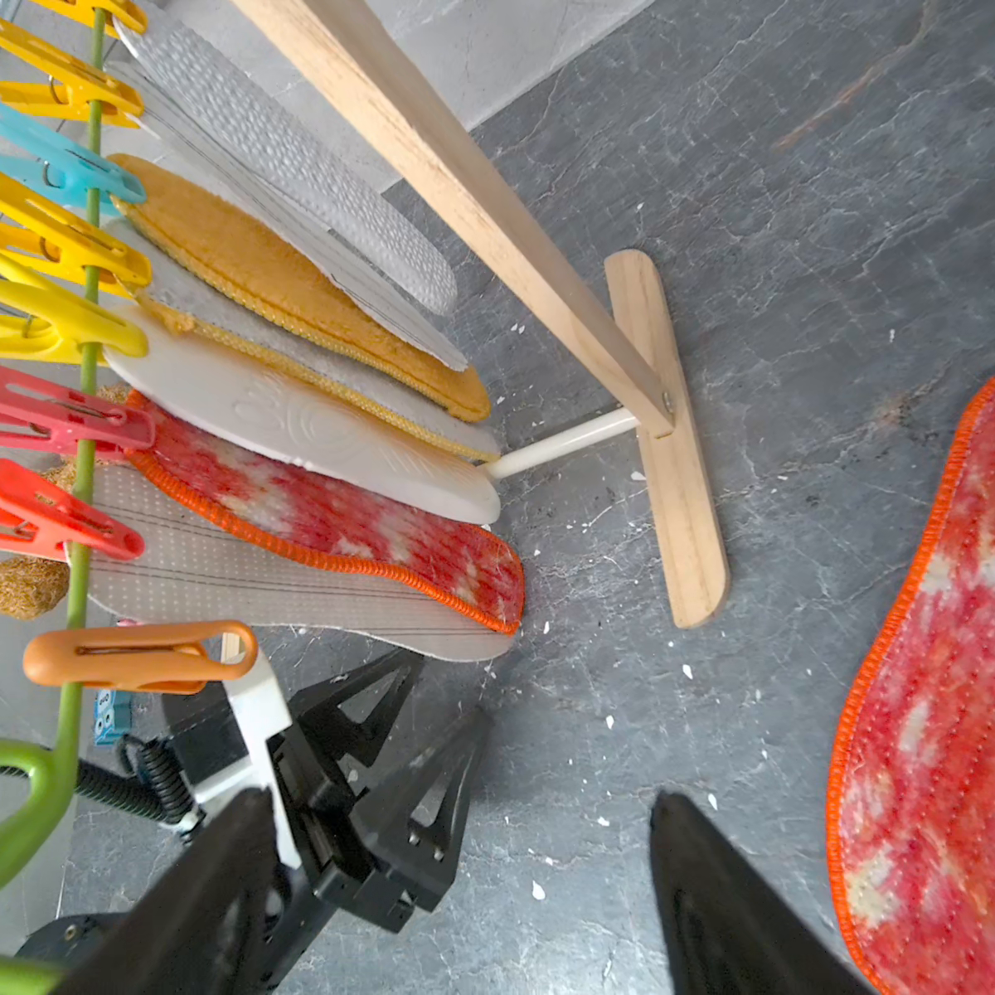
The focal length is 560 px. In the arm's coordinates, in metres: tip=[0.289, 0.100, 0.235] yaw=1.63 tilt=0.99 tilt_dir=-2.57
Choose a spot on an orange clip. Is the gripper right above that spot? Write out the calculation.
Orange clip: at (131, 660)
Going straight down, the gripper lands at: (754, 758)
Gap right in the image ≈ -0.106 m
Gap up in the image ≈ 0.028 m
Image right, in the arm's axes = (cos(yaw), sin(yaw)) = (cos(1.63), sin(1.63)) = (-0.059, 0.998)
Image up, in the arm's axes = (-sin(yaw), cos(yaw)) = (-0.998, -0.059)
Move = gap right · image right + gap up · image up = -0.106 · (-0.059, 0.998) + 0.028 · (-0.998, -0.059) = (-0.022, -0.107) m
Goal = tip + move = (0.289, 0.100) + (-0.022, -0.107) = (0.267, -0.007) m
Distance to move = √((-0.022)² + (-0.107)²) = 0.109 m
Lined up (within 0.02 m)? 0.109 ≥ 0.02, so no
